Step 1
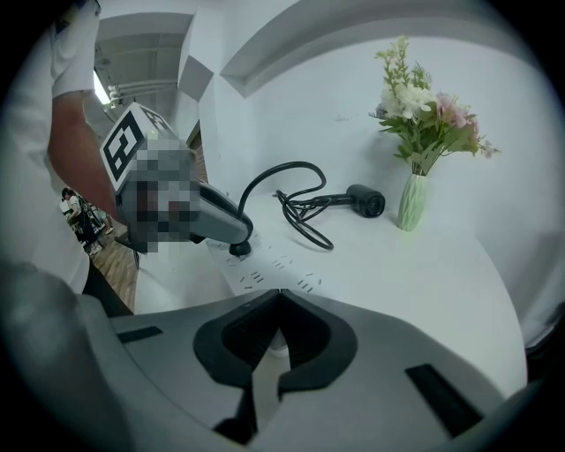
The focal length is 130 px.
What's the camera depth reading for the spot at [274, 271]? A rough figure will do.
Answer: 143 mm.
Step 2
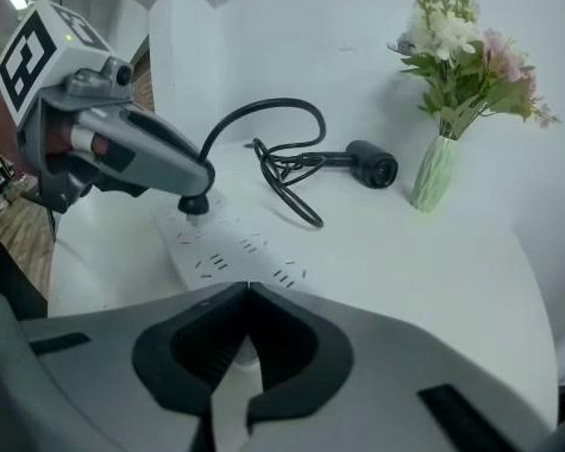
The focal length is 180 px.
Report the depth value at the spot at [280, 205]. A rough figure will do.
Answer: 269 mm.
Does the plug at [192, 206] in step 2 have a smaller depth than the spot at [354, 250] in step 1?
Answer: Yep.
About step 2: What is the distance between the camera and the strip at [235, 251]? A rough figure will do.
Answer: 145 mm.
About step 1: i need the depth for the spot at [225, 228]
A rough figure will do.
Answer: 129 mm.
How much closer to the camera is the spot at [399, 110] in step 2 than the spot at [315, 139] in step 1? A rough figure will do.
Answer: 140 mm.
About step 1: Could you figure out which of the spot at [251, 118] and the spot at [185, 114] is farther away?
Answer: The spot at [185, 114].
